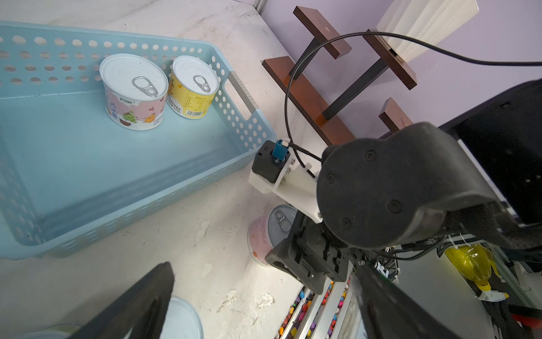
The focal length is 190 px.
From the end effector fingertips to the light blue basket at (102, 152) it is 27.1 cm.
To be in line with the pink can at (264, 231), the fingertips should slide 0.3 cm left.
